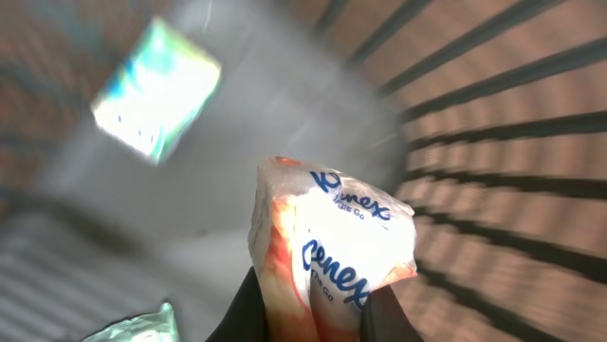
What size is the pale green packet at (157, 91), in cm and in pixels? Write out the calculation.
Actual size ≈ 9.7 cm
Endpoints: (122, 141), (193, 42)
Apparent size = √((193 - 122)² + (141 - 42)²) = 122 px
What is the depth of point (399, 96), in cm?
24.0
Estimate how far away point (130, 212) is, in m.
0.240
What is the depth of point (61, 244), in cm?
22.9
